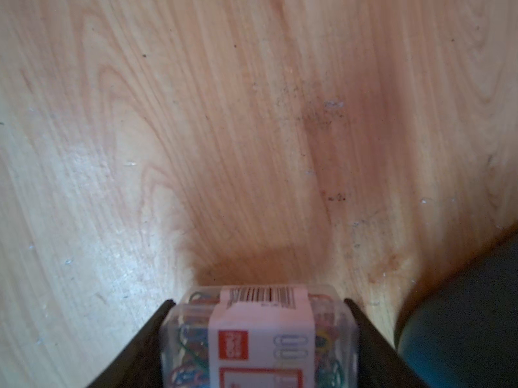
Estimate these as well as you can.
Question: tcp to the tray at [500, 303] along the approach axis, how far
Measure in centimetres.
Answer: ~2 cm

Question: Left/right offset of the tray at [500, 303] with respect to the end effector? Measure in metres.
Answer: 0.14 m right

